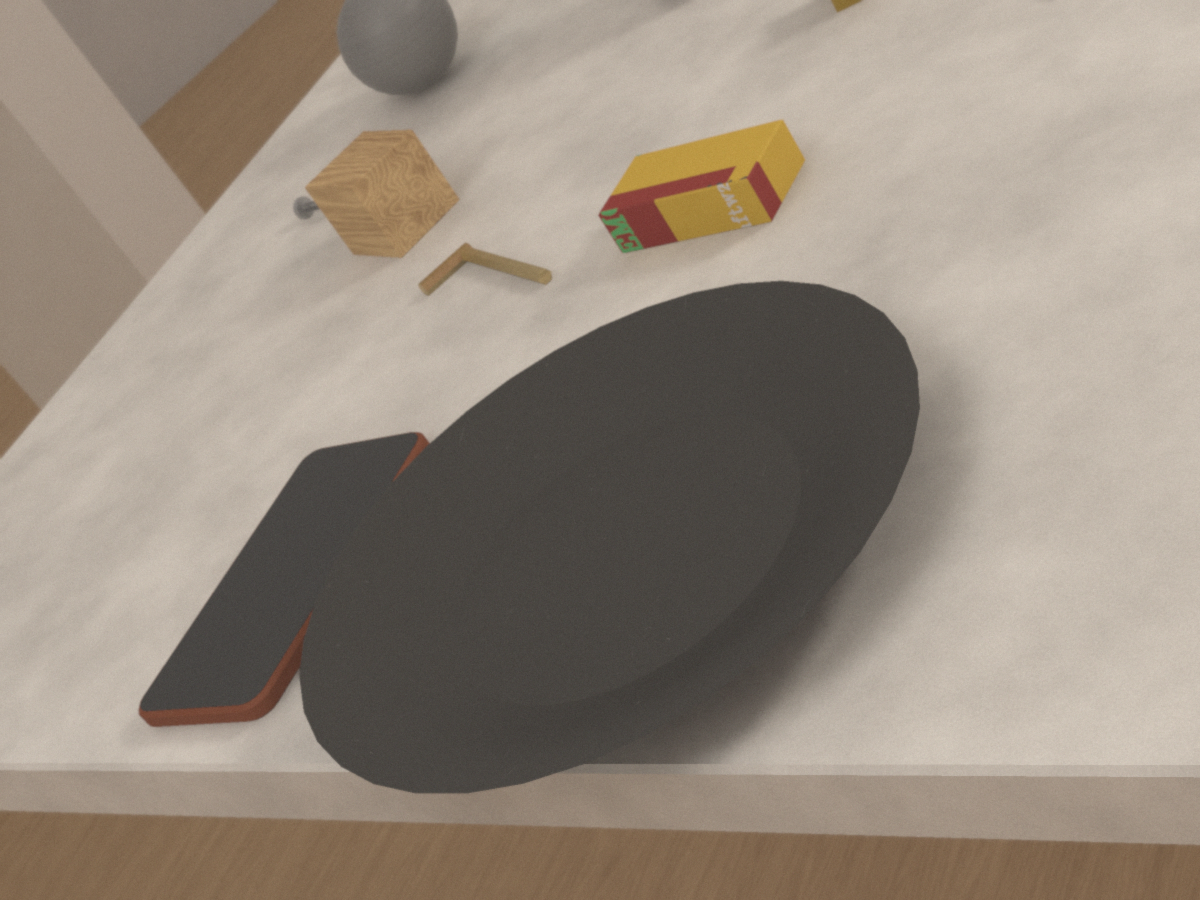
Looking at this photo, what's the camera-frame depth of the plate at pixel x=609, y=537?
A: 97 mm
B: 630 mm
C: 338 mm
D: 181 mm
B: 630 mm
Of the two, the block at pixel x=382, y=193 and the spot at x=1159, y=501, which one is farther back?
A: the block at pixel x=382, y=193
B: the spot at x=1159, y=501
A: the block at pixel x=382, y=193
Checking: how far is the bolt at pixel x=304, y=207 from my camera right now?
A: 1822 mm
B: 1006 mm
B: 1006 mm
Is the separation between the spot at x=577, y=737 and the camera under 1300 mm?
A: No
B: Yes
B: Yes
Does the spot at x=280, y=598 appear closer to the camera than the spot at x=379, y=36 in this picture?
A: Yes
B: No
A: Yes
